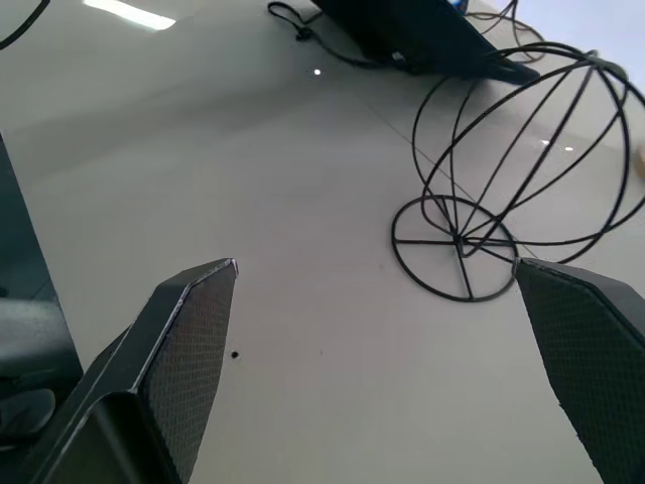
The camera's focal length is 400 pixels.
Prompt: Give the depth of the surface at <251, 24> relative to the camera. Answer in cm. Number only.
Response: 55.5

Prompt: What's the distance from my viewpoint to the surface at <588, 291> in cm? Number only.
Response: 7.5

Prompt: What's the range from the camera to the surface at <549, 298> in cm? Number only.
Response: 8.8

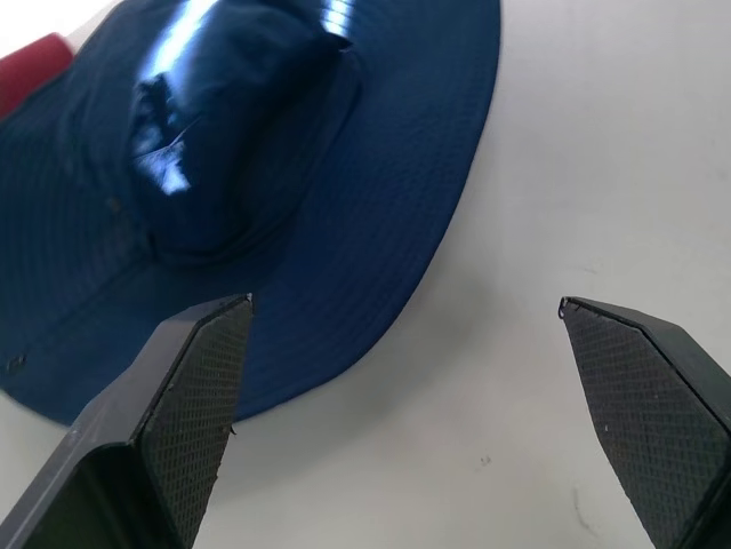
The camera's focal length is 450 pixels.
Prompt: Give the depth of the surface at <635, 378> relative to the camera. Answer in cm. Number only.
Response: 7.6

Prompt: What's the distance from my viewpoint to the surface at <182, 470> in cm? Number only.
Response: 6.6

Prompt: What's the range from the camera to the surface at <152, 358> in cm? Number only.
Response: 6.8

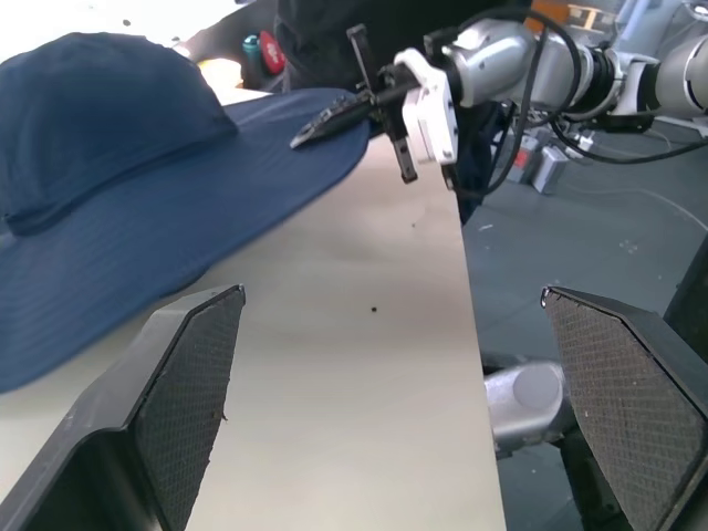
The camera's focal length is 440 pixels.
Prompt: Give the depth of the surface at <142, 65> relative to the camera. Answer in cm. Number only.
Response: 31.2

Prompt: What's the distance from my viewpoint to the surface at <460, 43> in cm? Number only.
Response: 35.2

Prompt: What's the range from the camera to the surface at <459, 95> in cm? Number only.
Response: 35.1

